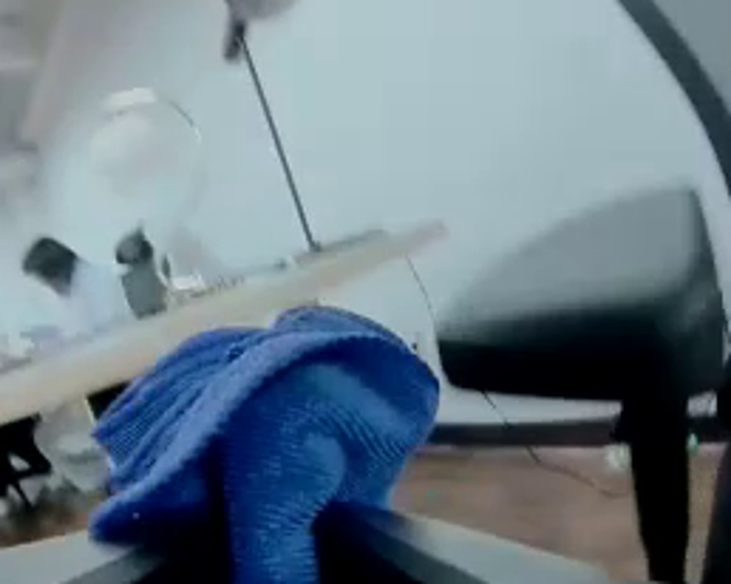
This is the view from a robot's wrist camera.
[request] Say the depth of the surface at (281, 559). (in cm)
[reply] About 8.1 centimetres.
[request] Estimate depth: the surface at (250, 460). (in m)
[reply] About 0.080 metres.
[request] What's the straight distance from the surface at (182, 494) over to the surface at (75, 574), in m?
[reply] About 0.025 metres.
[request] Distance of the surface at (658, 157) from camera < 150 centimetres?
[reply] Yes.
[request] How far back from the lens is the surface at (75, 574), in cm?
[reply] About 5.3 centimetres.
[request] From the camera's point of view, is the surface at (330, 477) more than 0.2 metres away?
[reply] No.
